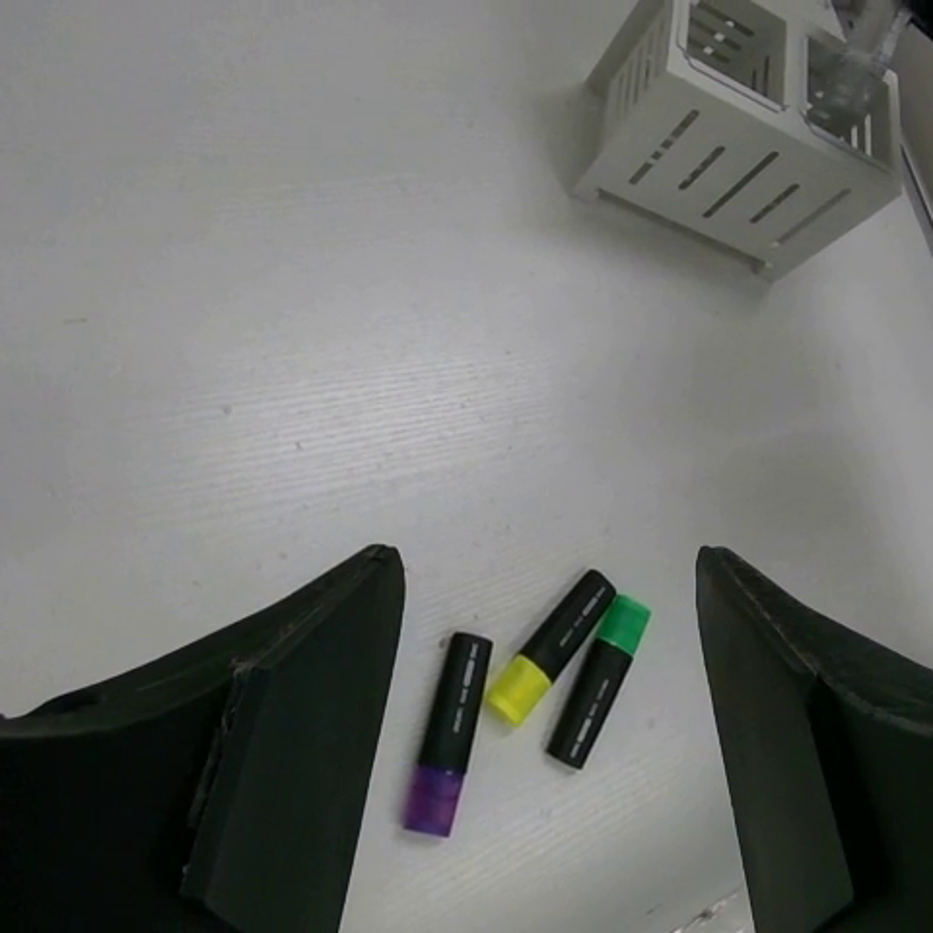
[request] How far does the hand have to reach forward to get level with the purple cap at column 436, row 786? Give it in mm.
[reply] 42
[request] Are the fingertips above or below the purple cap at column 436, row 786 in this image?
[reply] above
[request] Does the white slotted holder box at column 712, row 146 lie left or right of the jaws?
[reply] right
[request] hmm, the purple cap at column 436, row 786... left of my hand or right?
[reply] left
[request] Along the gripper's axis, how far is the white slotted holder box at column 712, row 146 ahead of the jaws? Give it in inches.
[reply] 15.2
